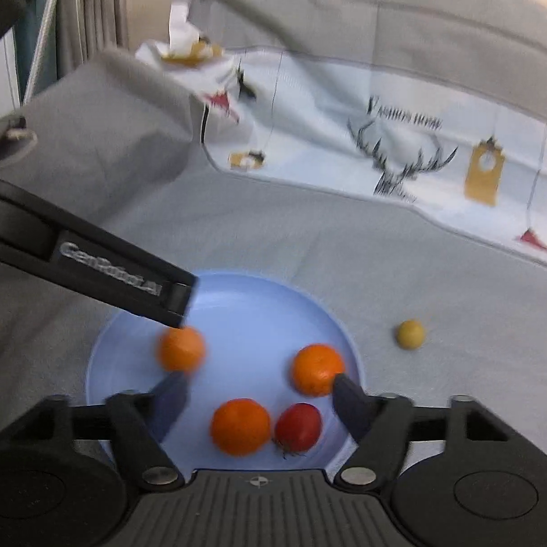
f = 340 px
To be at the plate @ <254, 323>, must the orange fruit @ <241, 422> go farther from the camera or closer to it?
Farther
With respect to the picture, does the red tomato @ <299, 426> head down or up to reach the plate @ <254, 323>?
Up
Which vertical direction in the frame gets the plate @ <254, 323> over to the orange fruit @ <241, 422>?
Down
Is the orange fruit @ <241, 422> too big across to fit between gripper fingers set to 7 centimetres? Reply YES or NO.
NO
